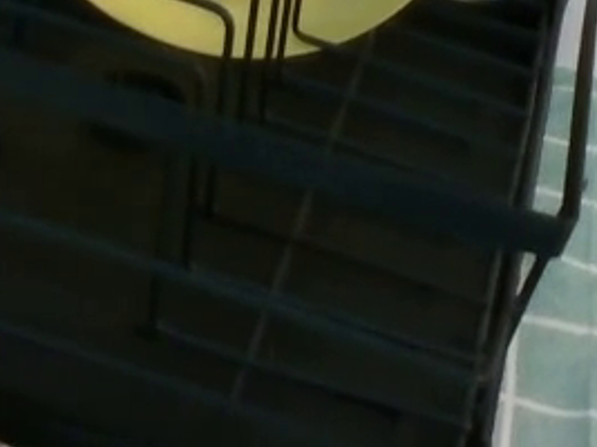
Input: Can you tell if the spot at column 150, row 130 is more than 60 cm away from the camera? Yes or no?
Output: No
